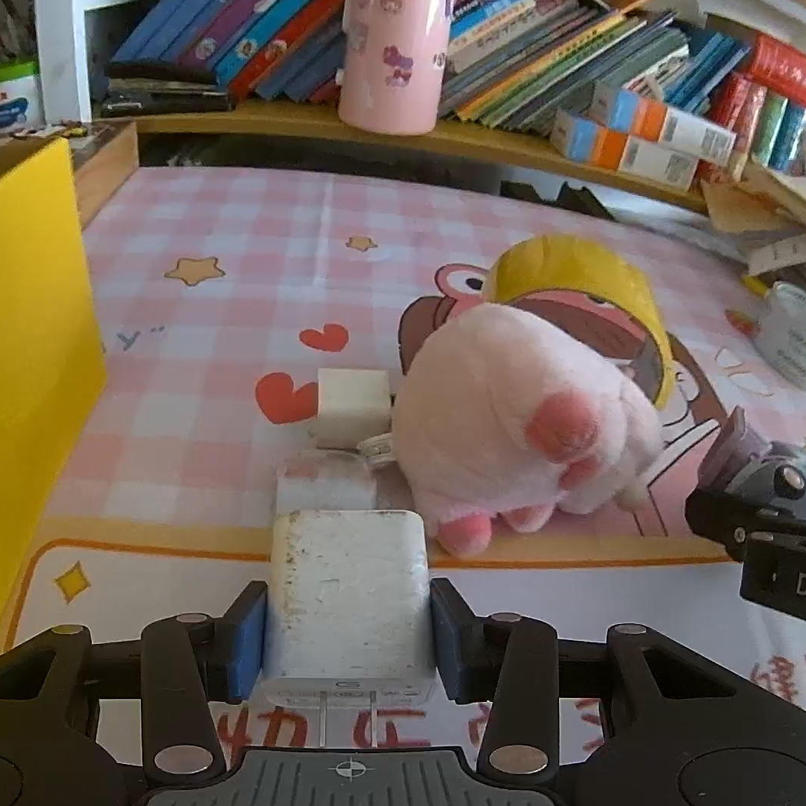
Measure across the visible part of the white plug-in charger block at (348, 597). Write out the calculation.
Actual span ~ 4.7 cm
Endpoints: (348, 511), (348, 706)
Span in the image = 706 - 511 = 195 px
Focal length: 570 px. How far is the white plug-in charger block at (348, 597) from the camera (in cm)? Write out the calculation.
Depth = focal length * actual span / span in the image = 570 * 4.7 / 195 = 13.7 cm
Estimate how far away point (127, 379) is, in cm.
24.8
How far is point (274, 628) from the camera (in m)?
0.123
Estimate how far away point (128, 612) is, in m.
0.174
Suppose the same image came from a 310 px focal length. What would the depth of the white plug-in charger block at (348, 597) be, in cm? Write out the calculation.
Depth = focal length * actual span / span in the image = 310 * 4.7 / 195 = 7.5 cm
